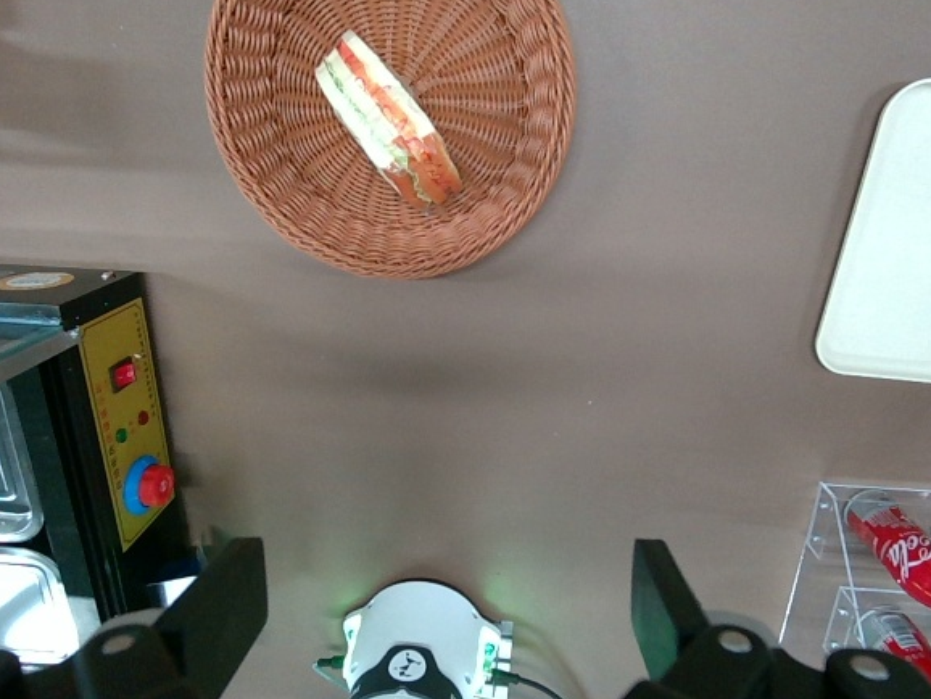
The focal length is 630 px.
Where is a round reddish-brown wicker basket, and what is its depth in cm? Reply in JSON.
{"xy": [513, 165], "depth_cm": 54.0}
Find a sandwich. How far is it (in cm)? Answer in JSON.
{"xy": [387, 119], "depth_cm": 44.3}
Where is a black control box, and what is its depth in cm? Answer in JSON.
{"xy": [116, 421], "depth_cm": 57.1}
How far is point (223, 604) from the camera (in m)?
0.13
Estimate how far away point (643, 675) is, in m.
0.76
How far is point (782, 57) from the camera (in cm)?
51.3
